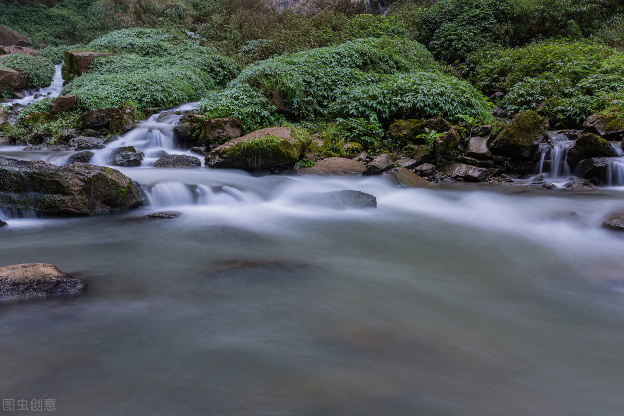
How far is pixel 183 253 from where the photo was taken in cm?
419

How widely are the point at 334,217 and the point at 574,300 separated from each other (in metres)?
3.45

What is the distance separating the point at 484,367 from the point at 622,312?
175 cm

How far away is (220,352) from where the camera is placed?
2359mm

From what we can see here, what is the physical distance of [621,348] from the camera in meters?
2.59

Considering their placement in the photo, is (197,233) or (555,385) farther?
(197,233)

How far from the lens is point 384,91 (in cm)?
1065

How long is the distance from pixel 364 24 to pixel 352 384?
1792 cm

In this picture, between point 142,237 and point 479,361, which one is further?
point 142,237

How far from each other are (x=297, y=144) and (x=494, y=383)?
7221 mm

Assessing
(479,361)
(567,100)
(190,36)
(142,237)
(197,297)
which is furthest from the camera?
(190,36)

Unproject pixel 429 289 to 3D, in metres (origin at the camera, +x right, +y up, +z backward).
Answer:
(1.12, -0.77, -3.54)

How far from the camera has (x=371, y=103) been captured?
34.2 feet

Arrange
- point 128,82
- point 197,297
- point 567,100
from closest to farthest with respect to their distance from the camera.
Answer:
point 197,297
point 567,100
point 128,82

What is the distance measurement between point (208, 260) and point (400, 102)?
26.7 ft

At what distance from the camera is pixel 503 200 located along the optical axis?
22.7 ft

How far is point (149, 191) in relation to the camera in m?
6.42

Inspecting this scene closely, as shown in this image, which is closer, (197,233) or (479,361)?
(479,361)

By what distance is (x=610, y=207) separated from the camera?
601cm

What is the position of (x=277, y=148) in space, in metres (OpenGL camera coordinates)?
(-0.78, 1.35, -8.52)

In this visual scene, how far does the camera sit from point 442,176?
29.0 feet

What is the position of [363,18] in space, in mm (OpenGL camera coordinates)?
(2411, 8922, -17594)

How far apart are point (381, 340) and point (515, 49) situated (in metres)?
16.3
